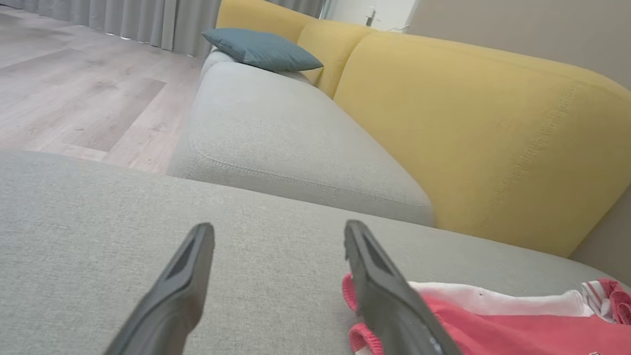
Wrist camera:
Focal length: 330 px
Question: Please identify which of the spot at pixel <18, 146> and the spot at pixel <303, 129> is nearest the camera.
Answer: The spot at pixel <303, 129>.

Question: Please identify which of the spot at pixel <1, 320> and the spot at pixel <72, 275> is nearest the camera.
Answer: The spot at pixel <1, 320>.

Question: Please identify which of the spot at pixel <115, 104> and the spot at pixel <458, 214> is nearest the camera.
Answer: The spot at pixel <458, 214>.

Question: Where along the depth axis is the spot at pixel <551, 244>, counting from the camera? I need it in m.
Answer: 0.765 m.

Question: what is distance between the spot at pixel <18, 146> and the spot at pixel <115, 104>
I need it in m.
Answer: 0.642 m.

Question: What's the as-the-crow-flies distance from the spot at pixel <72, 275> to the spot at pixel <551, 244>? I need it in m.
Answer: 0.885 m.

